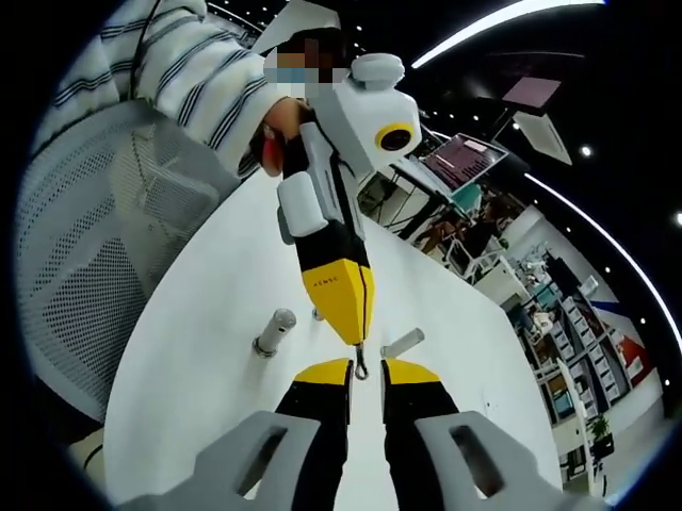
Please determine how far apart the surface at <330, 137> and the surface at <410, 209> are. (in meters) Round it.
1.99 m.
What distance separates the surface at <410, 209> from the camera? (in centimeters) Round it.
200 cm.
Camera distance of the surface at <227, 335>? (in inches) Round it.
7 in.
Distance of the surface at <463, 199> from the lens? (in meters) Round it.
1.70 m.
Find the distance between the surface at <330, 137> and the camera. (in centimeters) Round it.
13 cm.
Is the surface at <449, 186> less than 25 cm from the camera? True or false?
False.
